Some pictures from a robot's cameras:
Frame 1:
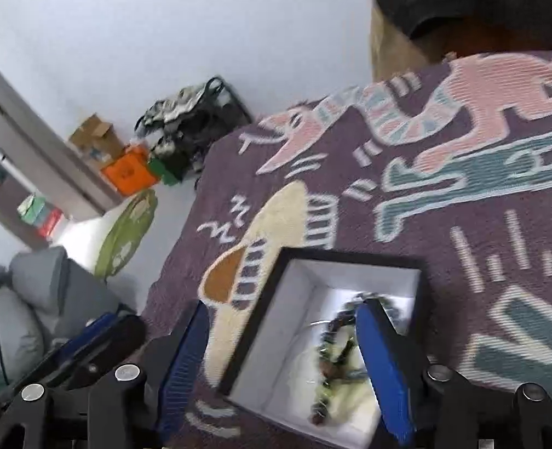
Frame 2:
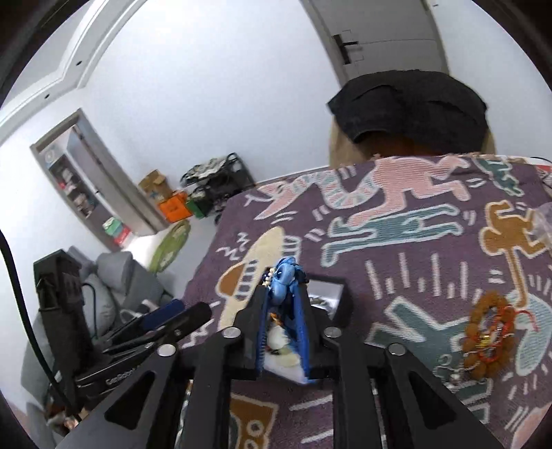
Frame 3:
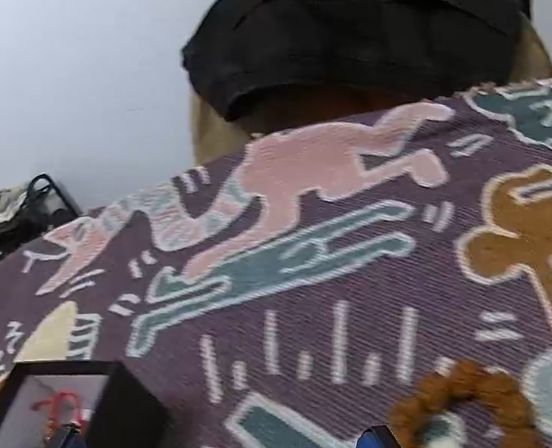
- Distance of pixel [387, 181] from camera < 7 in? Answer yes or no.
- no
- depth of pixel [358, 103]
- About 24.6 in.
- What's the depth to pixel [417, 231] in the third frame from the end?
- Roughly 10.3 in from the viewpoint.
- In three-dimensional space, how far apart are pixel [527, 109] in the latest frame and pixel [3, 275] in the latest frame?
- Approximately 24.4 in.
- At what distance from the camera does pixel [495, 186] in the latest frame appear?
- Maybe 13.3 in.
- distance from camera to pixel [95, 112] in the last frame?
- Depth: 67.4 in.
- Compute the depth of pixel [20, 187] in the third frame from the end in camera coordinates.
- It's 113.6 in away.
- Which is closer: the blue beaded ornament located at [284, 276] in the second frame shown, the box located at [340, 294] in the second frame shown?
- The blue beaded ornament is closer to the camera.
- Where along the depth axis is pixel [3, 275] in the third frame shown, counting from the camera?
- I'd estimate 20.3 in.
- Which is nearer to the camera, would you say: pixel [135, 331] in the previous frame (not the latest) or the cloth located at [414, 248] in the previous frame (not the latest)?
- That's pixel [135, 331] in the previous frame (not the latest).
